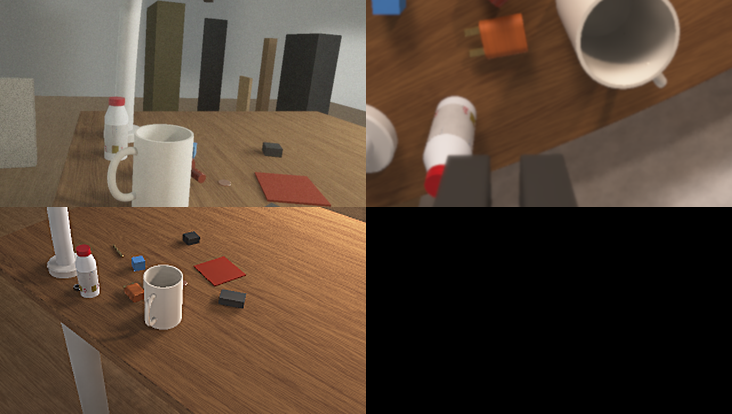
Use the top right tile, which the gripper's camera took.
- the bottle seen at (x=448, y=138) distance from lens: 33 centimeters
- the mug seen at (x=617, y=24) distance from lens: 37 centimeters
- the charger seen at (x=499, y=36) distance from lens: 35 centimeters
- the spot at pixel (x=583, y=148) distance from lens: 90 centimeters
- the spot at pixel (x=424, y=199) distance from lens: 97 centimeters
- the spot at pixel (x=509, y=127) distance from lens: 42 centimeters
